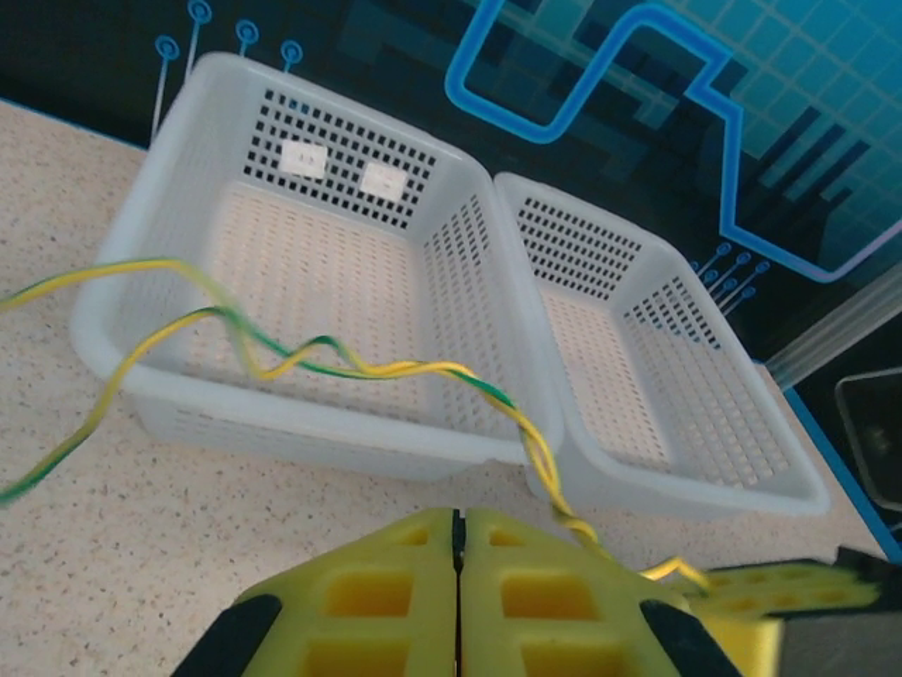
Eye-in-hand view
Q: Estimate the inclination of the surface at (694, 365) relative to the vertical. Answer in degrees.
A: Around 14 deg
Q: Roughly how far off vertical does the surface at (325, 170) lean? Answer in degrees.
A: Around 15 deg
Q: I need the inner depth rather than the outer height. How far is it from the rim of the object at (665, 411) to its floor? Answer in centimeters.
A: Around 9.8 cm
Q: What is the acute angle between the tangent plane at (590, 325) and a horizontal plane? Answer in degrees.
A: Around 1 deg
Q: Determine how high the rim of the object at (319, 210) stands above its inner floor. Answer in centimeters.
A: Around 9.9 cm
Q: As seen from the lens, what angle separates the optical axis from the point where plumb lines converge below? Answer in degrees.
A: Around 52 deg
